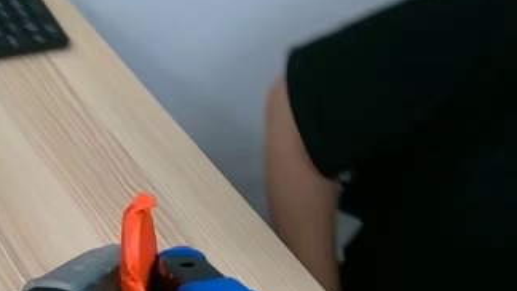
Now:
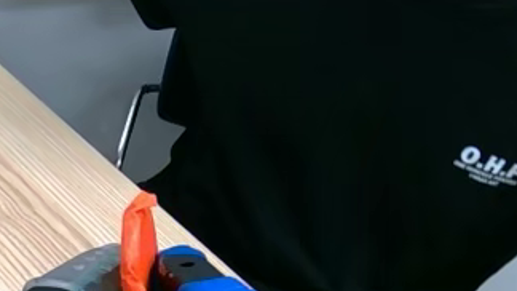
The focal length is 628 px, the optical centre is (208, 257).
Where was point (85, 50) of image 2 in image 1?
hidden
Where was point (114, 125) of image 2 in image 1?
hidden
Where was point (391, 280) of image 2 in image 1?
out of view
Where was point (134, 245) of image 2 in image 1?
moved
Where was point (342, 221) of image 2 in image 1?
out of view
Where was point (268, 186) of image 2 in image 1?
out of view
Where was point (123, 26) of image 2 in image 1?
hidden
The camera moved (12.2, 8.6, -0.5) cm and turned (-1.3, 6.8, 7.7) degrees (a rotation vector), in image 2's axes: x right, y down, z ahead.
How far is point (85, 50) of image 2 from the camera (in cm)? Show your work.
Match in image 1: hidden, so can't triangulate
Depth ≈ 85.5 cm
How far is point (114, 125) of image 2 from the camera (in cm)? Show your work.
Match in image 1: hidden, so can't triangulate
Depth ≈ 95.4 cm
